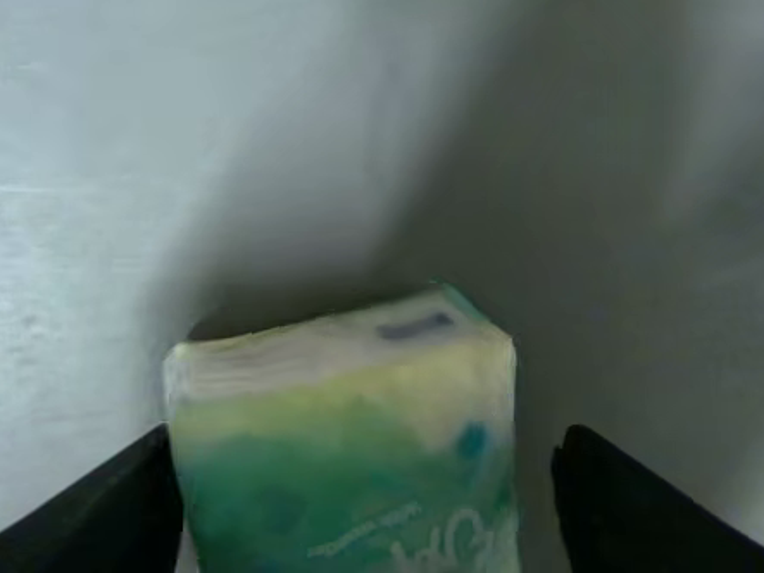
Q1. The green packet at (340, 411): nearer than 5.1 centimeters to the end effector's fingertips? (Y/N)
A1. Y

